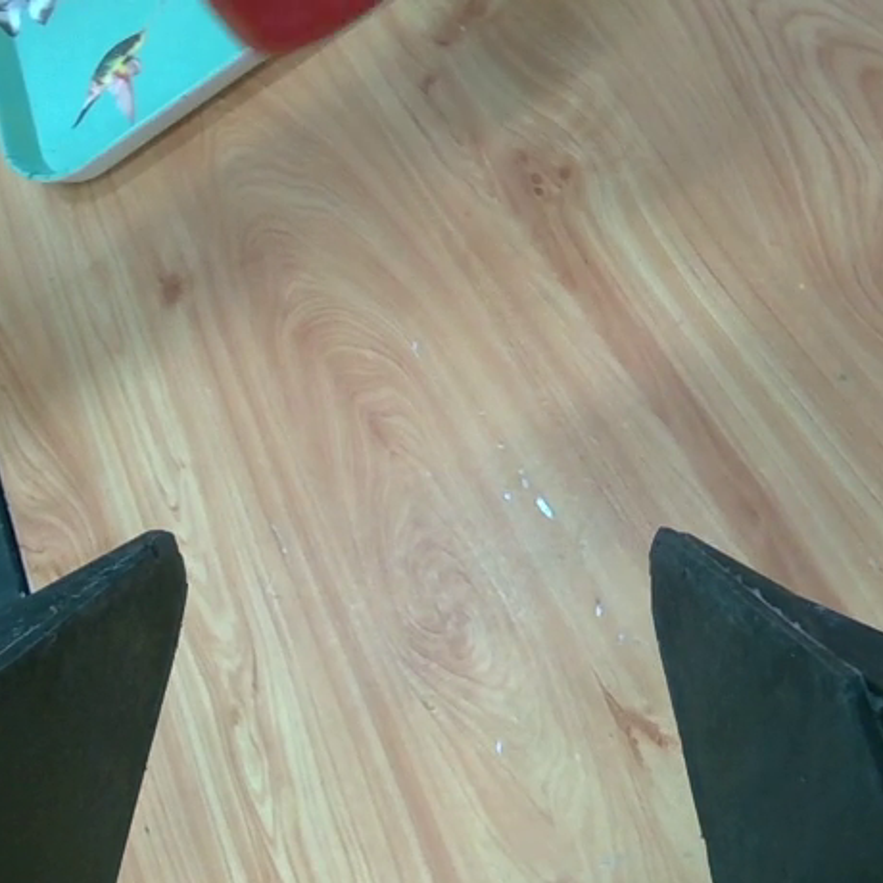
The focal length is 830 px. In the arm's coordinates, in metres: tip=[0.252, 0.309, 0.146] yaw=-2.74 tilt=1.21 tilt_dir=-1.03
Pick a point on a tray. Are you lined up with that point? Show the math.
Tray: at (106, 68)
Going straight down, the gripper lands at: (545, 627)
Error right in the picture ≈ -0.207 m
Error up in the picture ≈ 0.285 m
Picture right, in the arm's axes = (cos(yaw), sin(yaw)) = (cos(-2.74), sin(-2.74)) = (-0.920, -0.391)
Picture up, in the arm's axes = (-sin(yaw), cos(yaw)) = (0.391, -0.920)
Move = error right × picture right + error up × picture up = -0.207 × (-0.920, -0.391) + 0.285 × (0.391, -0.920) = (0.302, -0.181) m
Goal = tip + move = (0.252, 0.309) + (0.302, -0.181) = (0.554, 0.128) m
Distance to move = √(0.302² + (-0.181)²) = 0.352 m
Lined up (within 0.02 m)? 0.352 ≥ 0.02, so no
